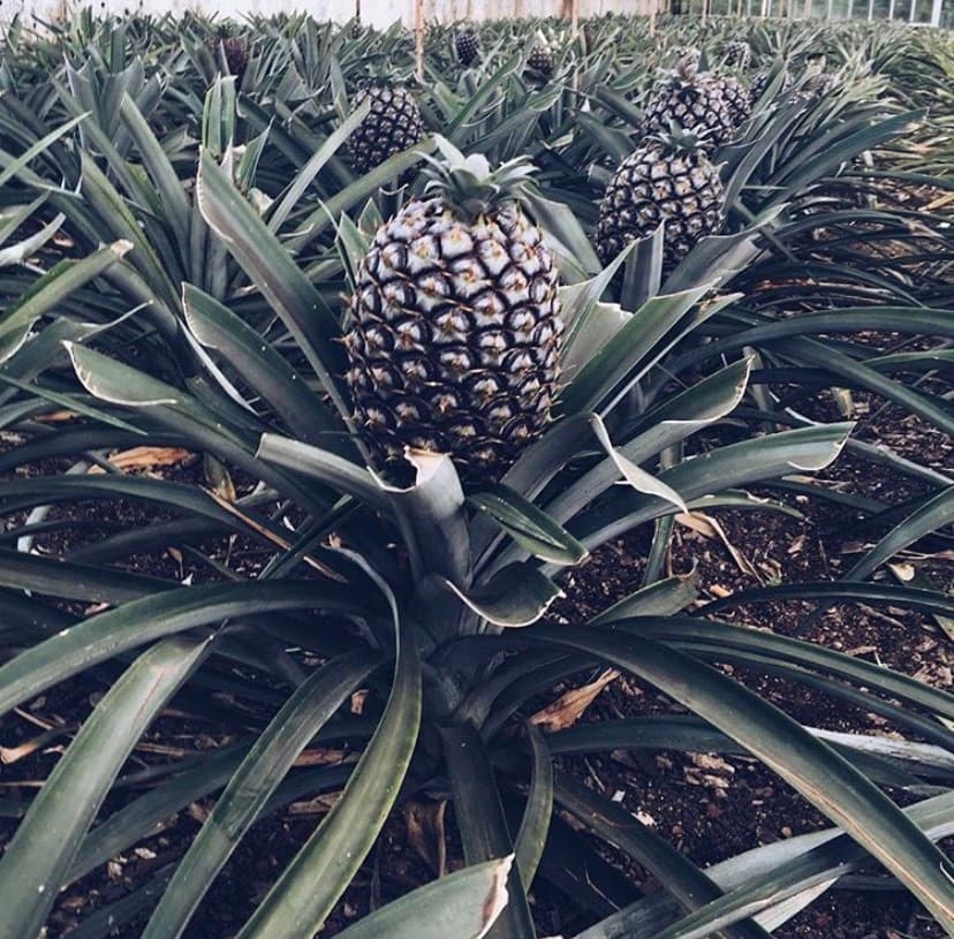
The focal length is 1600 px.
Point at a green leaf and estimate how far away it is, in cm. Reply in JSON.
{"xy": [716, 477], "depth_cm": 95.3}
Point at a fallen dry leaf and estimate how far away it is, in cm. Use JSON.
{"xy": [144, 459], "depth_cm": 153.4}
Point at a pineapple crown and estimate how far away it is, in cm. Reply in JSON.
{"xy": [475, 180], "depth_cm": 91.5}
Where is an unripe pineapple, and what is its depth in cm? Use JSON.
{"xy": [456, 320], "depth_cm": 92.9}
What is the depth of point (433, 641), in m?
1.025
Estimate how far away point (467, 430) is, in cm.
96.5
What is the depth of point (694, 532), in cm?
154.7
